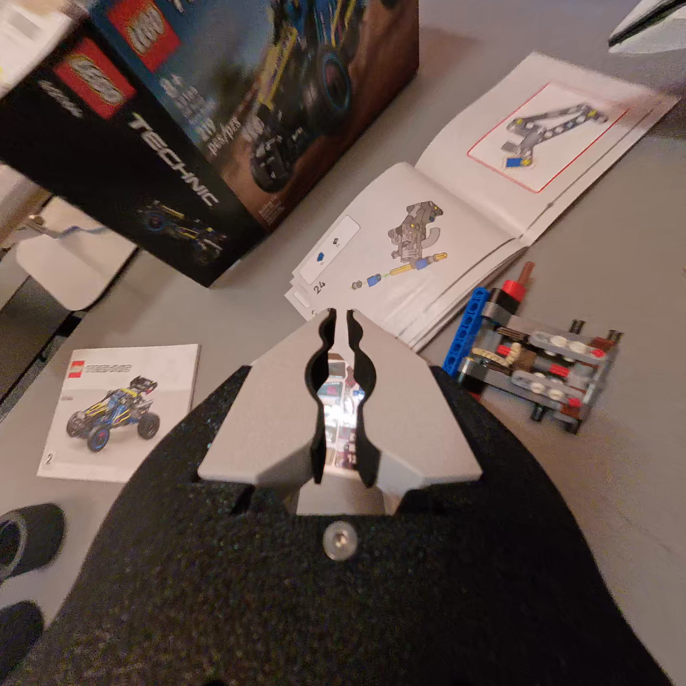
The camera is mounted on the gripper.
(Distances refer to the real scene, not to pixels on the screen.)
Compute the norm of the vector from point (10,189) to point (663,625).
~15.7 in
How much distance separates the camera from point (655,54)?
~7.7 in
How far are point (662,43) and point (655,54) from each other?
~3.6 in
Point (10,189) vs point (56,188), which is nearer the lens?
point (56,188)
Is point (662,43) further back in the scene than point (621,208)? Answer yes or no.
no
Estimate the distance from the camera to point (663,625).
~4.9 in
